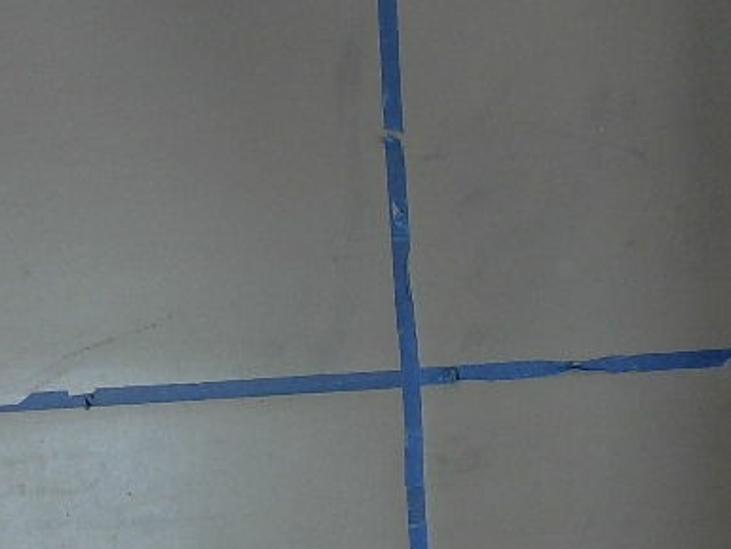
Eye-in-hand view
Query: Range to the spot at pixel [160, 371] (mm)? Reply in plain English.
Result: The distance between the lens and the spot at pixel [160, 371] is 490 mm.
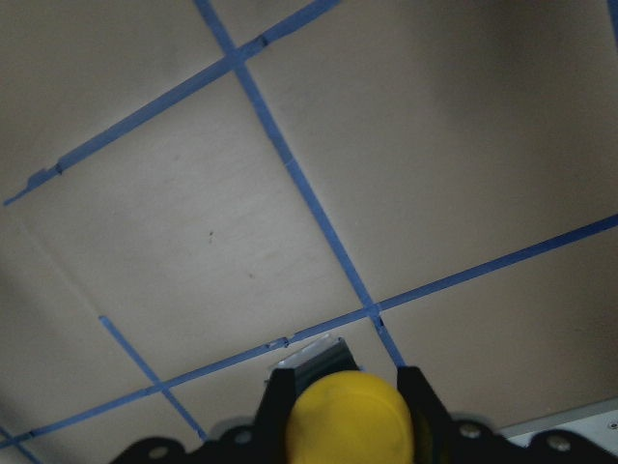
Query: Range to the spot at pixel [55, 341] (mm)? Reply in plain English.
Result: The distance between the lens and the spot at pixel [55, 341] is 472 mm.
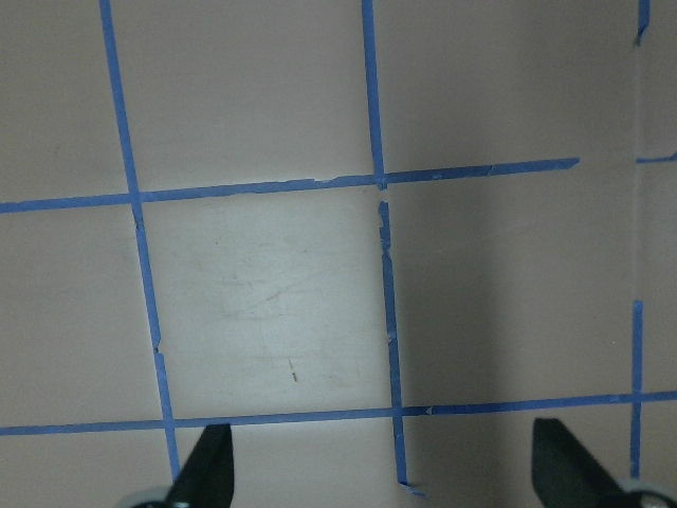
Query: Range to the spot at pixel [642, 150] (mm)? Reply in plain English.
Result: The distance between the lens and the spot at pixel [642, 150] is 454 mm.
